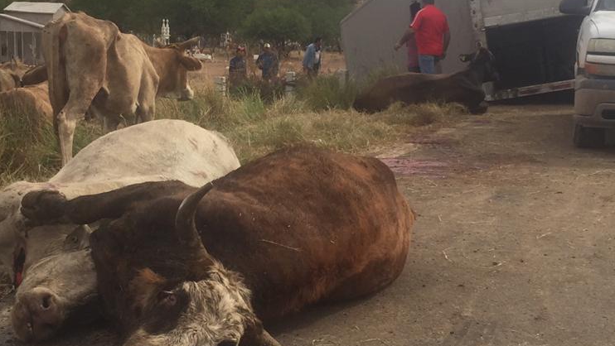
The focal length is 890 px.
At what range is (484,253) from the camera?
579 centimetres

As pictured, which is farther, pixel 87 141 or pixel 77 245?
pixel 87 141

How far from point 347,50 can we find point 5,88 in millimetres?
9249

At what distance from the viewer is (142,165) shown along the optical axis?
218 inches

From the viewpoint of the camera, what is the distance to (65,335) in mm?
4240

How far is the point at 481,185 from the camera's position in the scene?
8.09 meters

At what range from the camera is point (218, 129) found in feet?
38.6

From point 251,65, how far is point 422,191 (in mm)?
28820

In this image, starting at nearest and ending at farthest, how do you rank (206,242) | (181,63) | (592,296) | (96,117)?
1. (206,242)
2. (592,296)
3. (96,117)
4. (181,63)

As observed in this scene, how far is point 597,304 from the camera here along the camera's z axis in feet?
15.7

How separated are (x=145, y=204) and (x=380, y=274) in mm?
1471

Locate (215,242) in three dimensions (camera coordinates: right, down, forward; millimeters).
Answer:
(-414, 313, 3967)

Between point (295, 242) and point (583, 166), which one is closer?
point (295, 242)

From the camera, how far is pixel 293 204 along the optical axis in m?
4.42

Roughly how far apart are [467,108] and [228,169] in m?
8.61

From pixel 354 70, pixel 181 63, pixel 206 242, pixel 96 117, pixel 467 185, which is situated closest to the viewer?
pixel 206 242

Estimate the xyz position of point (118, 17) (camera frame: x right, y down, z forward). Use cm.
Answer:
(-1112, -913, 5179)

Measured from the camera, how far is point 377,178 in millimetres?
5171

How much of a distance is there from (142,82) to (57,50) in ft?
5.03

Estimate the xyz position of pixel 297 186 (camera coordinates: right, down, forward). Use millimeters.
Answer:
(-51, 71, 4636)

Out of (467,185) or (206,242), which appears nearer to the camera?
(206,242)

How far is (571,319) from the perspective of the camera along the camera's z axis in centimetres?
457

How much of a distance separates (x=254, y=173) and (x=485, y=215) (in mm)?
2632
